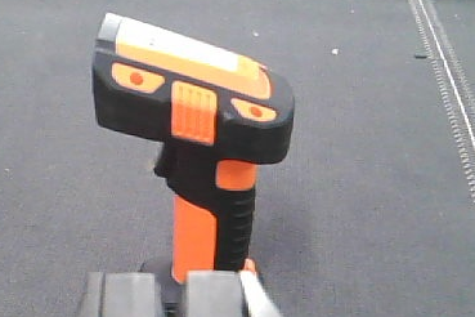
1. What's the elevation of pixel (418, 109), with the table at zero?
0.0 centimetres.
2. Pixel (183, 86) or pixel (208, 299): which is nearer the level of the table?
Pixel (183, 86).
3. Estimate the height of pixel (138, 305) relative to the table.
23.1 centimetres.
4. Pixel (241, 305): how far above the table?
23.0 centimetres.
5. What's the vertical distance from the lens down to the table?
30.9 centimetres.
